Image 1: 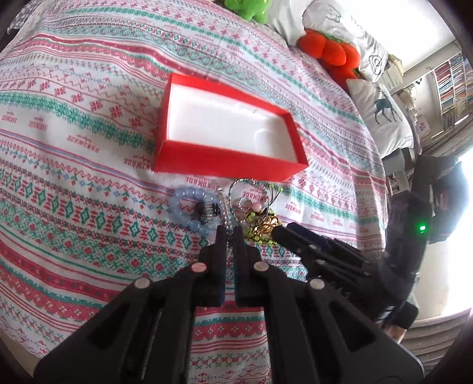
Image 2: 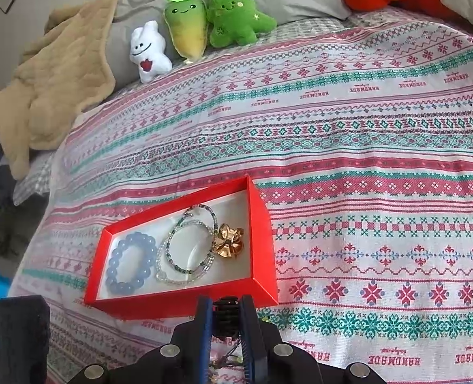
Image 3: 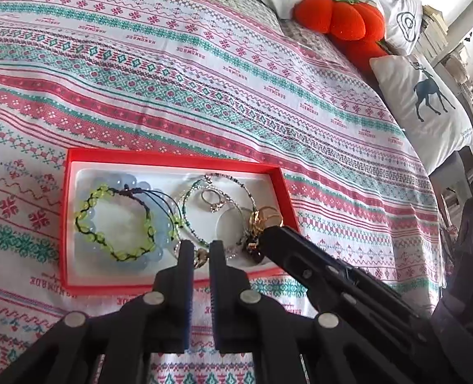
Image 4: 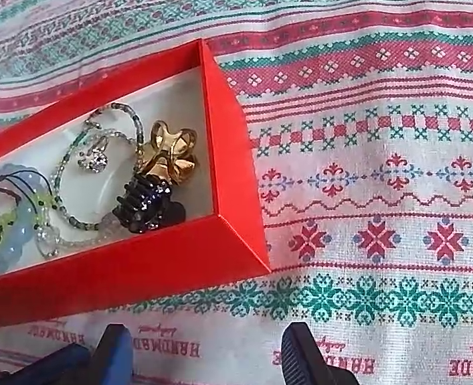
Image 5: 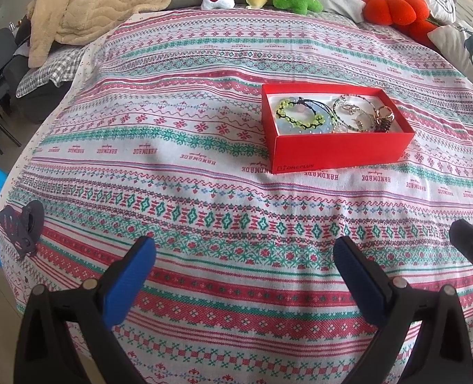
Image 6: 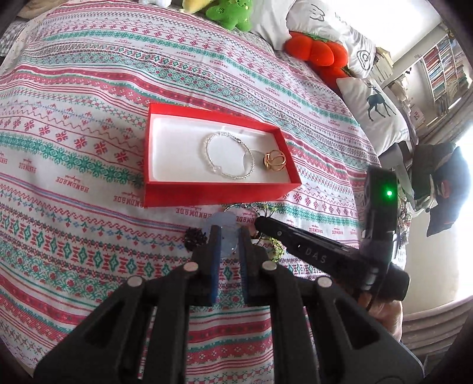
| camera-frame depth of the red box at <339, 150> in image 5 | 7.8 inches |
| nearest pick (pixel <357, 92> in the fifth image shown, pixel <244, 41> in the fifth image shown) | Pixel <357, 92> in the fifth image shown |
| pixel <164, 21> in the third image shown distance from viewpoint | 11.5 inches |
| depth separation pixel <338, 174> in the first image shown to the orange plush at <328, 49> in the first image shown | 6.2 inches |
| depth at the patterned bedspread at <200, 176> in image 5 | 8.7 inches |
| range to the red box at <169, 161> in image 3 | 7.1 inches |
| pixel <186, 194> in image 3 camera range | 7.4 inches |
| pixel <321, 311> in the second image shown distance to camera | 6.3 inches |
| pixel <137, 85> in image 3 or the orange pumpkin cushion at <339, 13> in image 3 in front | Pixel <137, 85> in image 3 |
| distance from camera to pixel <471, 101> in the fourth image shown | 6.6 inches |
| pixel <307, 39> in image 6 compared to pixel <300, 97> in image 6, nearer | Pixel <300, 97> in image 6 |
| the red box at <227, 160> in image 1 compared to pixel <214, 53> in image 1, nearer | The red box at <227, 160> in image 1 |
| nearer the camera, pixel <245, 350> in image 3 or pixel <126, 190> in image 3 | Pixel <245, 350> in image 3 |
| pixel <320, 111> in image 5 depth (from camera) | 8.6 inches |
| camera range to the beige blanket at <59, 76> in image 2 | 29.3 inches |
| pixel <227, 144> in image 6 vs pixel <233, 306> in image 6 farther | Pixel <227, 144> in image 6 |
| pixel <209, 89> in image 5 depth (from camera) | 11.2 inches |
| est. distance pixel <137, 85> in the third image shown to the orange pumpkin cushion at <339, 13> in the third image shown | 26.7 inches |
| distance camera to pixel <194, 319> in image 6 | 5.4 inches |
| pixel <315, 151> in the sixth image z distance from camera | 14.3 inches |
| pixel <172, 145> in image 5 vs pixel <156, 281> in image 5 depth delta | 2.8 inches |
